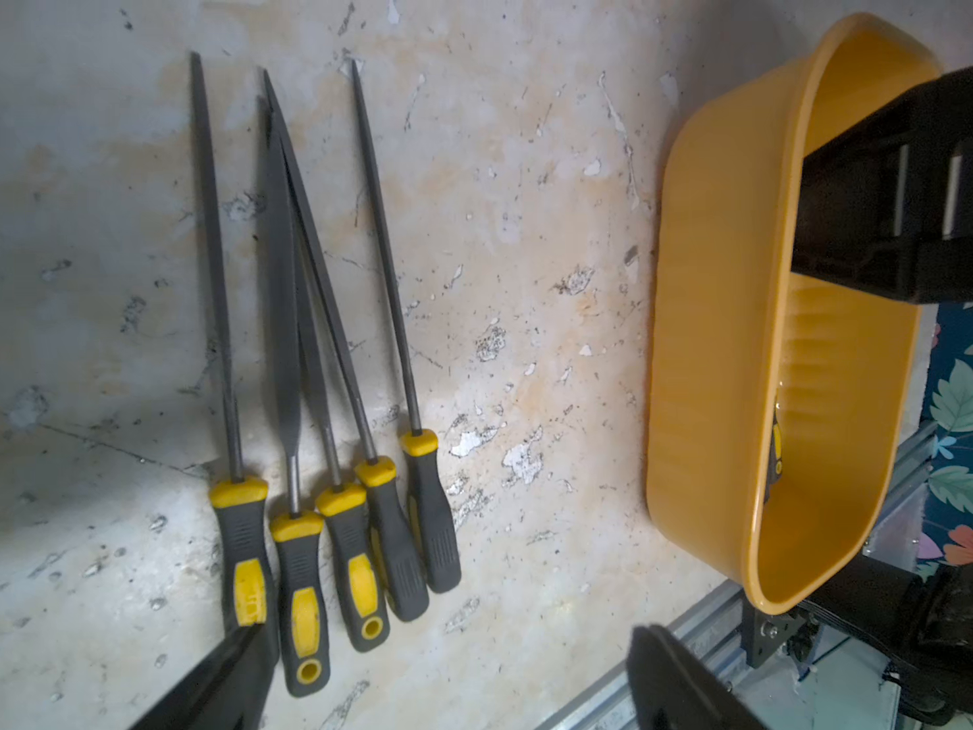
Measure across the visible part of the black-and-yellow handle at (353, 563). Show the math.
Actual span ≈ 6.0 cm
Endpoints: (339, 487), (370, 649)
Apparent span = √((370 − 339)² + (649 − 487)²) = 165 px
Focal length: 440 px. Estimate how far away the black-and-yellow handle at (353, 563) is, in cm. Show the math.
Distance from the camera = focal length × actual span ÷ apparent span = 440 × 6.0 ÷ 165 = 16.0 cm
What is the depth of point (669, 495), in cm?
23.4
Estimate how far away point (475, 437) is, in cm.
19.0
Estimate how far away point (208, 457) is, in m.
0.14
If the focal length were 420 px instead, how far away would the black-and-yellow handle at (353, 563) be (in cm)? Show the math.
Distance from the camera = focal length × actual span ÷ apparent span = 420 × 6.0 ÷ 165 = 15.3 cm
